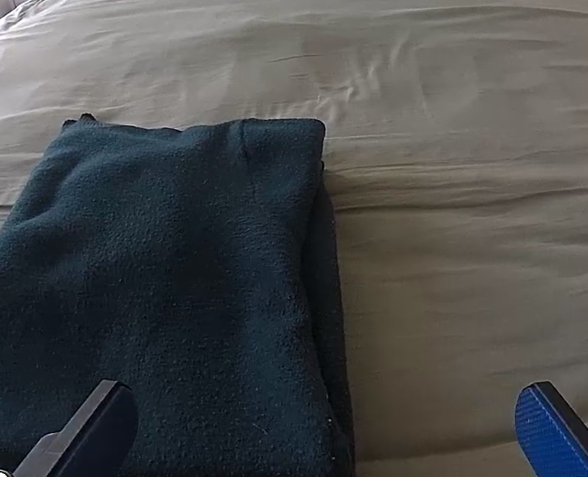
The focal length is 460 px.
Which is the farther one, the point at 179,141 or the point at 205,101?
the point at 205,101

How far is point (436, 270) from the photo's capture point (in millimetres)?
262

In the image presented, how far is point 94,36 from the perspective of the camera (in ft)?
1.949

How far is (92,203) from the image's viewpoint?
0.900 feet

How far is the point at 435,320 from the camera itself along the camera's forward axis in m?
0.239

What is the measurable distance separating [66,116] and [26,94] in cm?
12.4

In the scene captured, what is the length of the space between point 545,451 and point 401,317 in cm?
15.6

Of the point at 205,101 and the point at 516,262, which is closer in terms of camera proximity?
the point at 516,262

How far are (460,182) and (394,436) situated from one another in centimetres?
18.8

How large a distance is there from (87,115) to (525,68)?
1.490 ft

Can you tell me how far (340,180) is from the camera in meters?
0.321

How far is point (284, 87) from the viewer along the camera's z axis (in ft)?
1.398

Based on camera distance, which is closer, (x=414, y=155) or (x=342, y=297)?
(x=342, y=297)

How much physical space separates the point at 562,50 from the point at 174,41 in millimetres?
483

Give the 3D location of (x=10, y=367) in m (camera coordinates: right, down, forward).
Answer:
(-0.153, 0.067, 0.206)

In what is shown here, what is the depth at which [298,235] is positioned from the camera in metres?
0.246

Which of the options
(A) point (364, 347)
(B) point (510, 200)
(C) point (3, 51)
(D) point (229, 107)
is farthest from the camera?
(C) point (3, 51)

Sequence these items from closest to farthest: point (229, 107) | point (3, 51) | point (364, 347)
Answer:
point (364, 347)
point (229, 107)
point (3, 51)

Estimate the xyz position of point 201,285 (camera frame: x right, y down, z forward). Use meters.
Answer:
(-0.047, 0.023, 0.228)

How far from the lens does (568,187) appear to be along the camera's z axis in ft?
0.989

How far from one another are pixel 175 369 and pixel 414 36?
0.455 m

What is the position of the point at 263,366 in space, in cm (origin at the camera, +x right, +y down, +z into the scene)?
(-1.4, 5.5, 19.5)

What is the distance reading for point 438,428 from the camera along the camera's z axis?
0.651 feet
